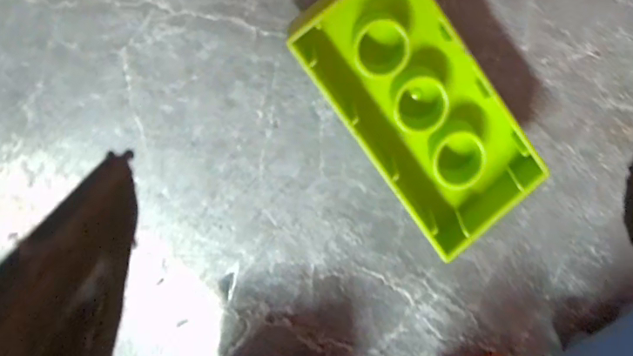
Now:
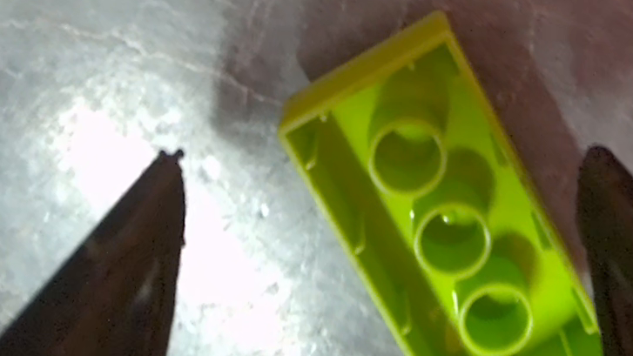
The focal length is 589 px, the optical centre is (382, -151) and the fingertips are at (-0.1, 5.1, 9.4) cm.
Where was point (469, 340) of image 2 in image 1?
[441, 179]
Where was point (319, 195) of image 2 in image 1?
[321, 85]
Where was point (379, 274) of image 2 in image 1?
[369, 140]
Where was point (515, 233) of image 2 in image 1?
[468, 101]
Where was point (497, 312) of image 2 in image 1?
[459, 162]
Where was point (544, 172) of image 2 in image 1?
[483, 55]
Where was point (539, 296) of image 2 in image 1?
[489, 141]
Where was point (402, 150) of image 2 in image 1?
[377, 49]
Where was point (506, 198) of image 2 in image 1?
[458, 75]
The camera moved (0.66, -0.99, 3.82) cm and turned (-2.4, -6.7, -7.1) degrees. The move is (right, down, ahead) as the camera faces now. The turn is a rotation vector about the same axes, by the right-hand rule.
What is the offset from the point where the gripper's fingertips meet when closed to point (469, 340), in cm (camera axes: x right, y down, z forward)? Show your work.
In image 1: (441, 179)
Lens distortion: small
Corrected for the turn = (441, 179) rotated by (2.4, 6.7, 7.1) degrees = (470, 161)
Disparity in y = 161 - 340 = -179 px
Pixels from centre = 161 - (-151) = 312 px
Depth = (focal length * move down - pixels from centre * move ahead) / disparity = (589 * (-0.99) - 312 * 3.82) / (-179) = (-583.11 - 1191.84) / (-179) = -1774.95 / (-179) = 9.9 cm
Right of the camera ≈ 1.5 cm
Down from the camera ≈ 7.7 cm
Offset = (right, down, depth) - fingertips = (1.5, 7.7, 9.9) - (-0.1, 5.1, 9.4) = (1.6, 2.6, 0.5) cm
Is that point where the fingertips would close? no
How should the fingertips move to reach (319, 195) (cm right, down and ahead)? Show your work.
In image 1: (321, 85)
Lens distortion: small
Corrected for the turn = (321, 85) rotated by (2.4, 6.7, 7.1) degrees = (364, 50)
Disparity in y = 50 - 195 = -145 px
Pixels from centre = 50 - (-151) = 201 px
Depth = (focal length * move down - pixels from centre * move ahead) / disparity = (589 * (-0.99) - 201 * 3.82) / (-145) = (-583.11 - 767.82) / (-145) = -1350.93 / (-145) = 9.3 cm
Right of the camera ≈ -1.0 cm
Down from the camera ≈ 5.1 cm
Offset = (right, down, depth) - fingertips = (-1.0, 5.1, 9.3) - (-0.1, 5.1, 9.4) = (-0.9, 0.0, -0.1) cm
Is that point where the fingertips would close? yes
